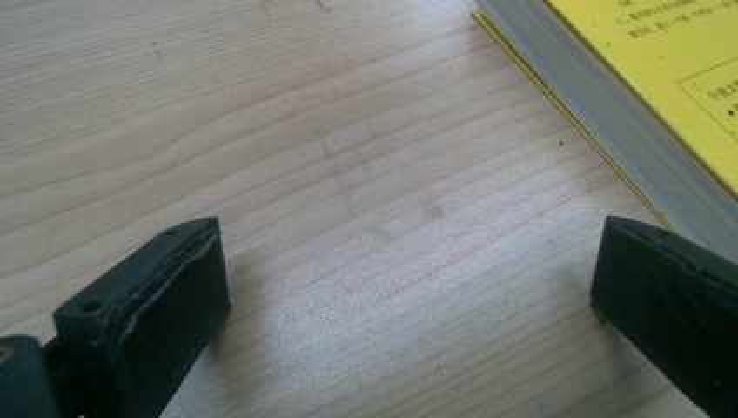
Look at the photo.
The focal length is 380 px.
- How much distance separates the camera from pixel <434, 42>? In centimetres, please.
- 13.9 centimetres.
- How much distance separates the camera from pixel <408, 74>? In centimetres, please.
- 13.3 centimetres.
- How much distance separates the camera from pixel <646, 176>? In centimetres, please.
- 10.7 centimetres.
